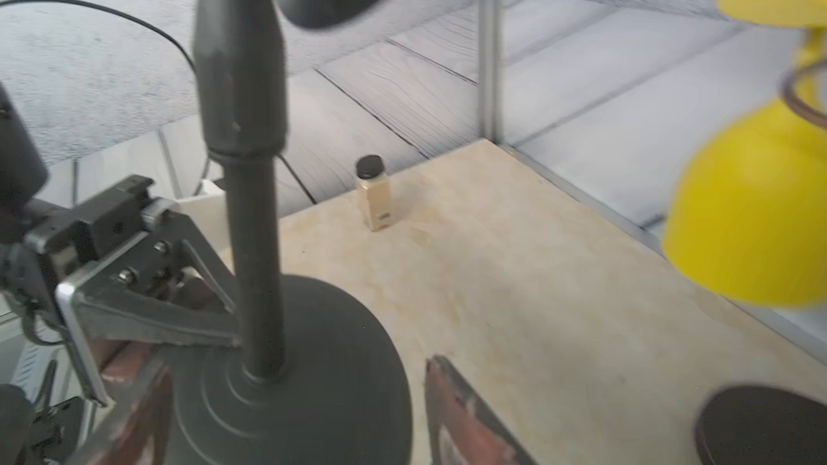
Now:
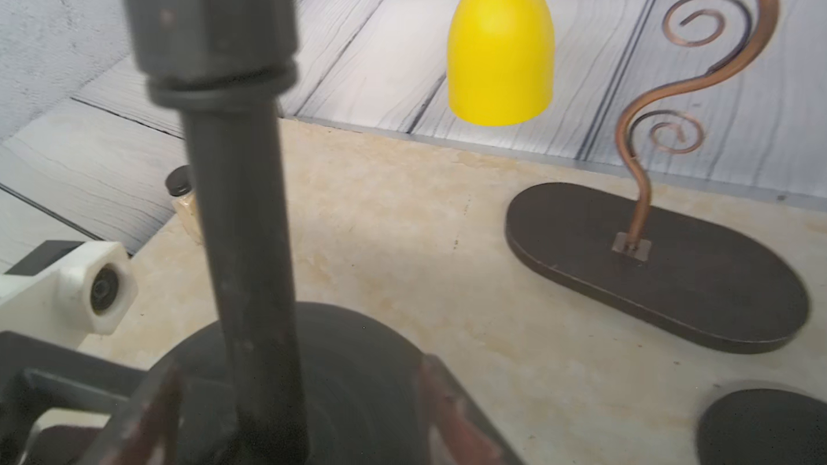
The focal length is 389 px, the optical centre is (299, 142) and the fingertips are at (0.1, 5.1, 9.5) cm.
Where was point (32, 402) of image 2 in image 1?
[182, 257]
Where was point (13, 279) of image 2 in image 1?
[213, 187]
